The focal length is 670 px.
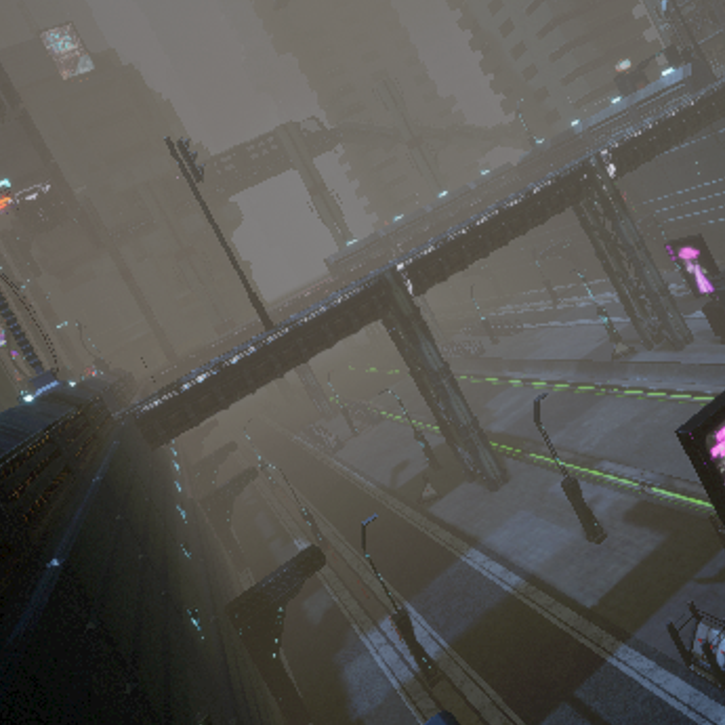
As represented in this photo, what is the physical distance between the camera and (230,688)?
17633 millimetres

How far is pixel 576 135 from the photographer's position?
178 feet

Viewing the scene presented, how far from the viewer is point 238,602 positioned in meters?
24.8

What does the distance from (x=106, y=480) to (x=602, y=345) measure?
36.5 meters

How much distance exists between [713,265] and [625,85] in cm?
2432

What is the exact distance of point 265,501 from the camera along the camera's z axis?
5373cm

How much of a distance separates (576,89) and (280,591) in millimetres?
64619

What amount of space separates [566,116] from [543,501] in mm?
58155

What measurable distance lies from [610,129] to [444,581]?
38597 millimetres

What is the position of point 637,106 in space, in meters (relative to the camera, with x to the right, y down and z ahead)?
(20.79, -19.25, 46.71)

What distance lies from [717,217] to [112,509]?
45580mm

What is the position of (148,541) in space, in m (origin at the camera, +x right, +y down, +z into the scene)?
(-4.82, 3.92, 16.80)

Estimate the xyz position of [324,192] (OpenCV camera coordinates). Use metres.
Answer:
(-4.25, -20.07, 76.84)

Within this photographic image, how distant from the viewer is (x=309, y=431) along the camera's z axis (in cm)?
6244

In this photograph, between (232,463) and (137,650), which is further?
(232,463)

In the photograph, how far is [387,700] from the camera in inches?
957

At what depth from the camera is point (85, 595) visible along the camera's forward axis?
969 cm

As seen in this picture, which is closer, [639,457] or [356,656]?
[356,656]

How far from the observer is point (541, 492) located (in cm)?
3113

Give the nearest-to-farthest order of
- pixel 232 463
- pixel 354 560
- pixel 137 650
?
1. pixel 137 650
2. pixel 354 560
3. pixel 232 463

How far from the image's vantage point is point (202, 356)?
63.4 m

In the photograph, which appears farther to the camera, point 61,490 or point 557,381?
point 557,381

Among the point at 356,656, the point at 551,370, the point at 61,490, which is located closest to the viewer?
the point at 61,490
